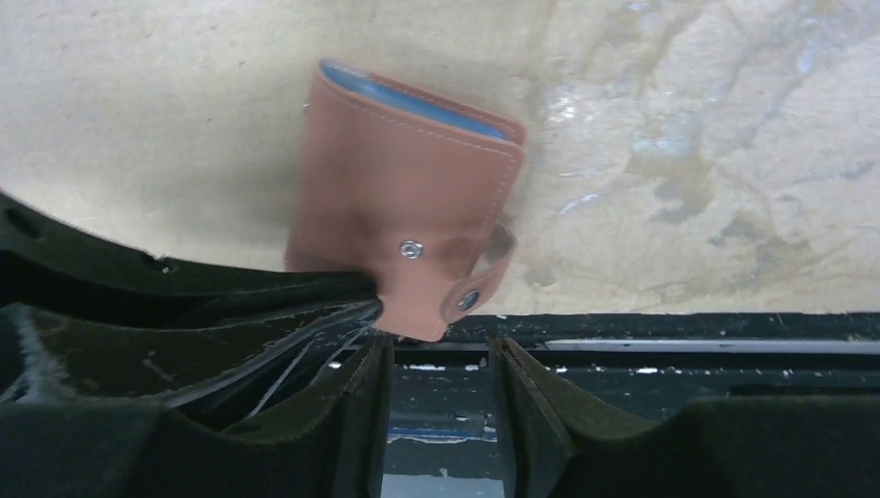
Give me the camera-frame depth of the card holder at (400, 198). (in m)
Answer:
0.158m
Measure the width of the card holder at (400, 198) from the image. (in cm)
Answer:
8.9cm
